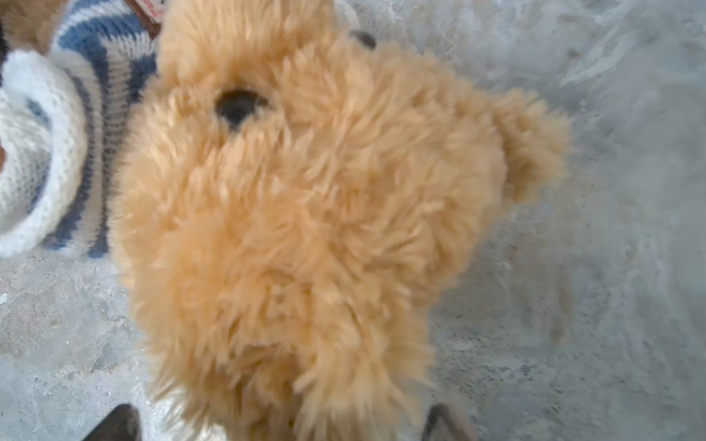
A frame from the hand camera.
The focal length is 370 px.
What is the depth value of point 279,90?
86 millimeters, roughly.
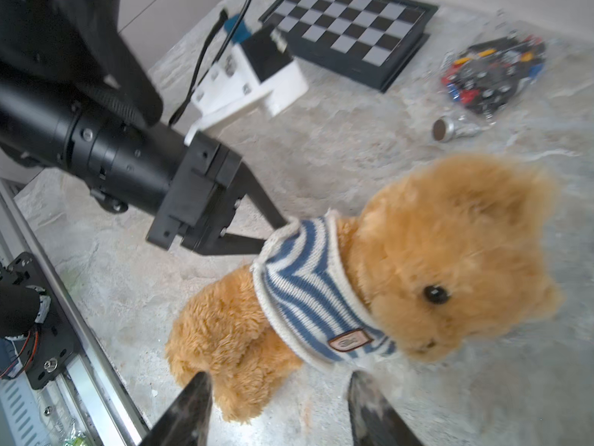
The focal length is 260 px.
What is the depth value of point 366,60?
385 millimeters, roughly.
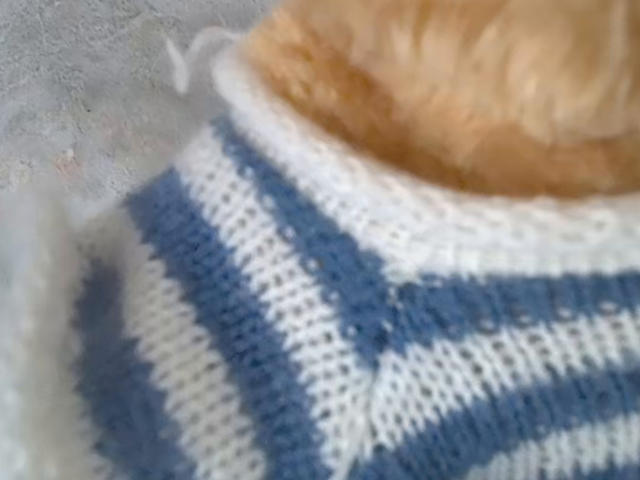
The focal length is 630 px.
What is the depth value of point 268,320?
75 millimeters, roughly.
